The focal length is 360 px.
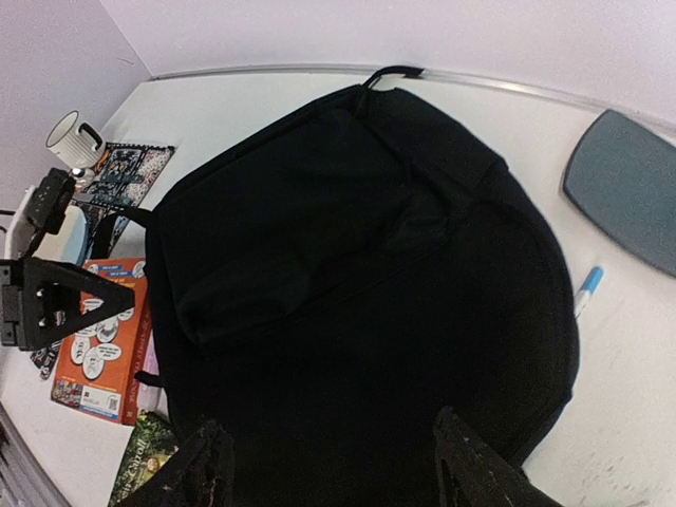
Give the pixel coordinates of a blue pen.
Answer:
(587, 287)

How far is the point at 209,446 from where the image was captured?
8.3 cm

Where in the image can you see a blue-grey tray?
(623, 190)
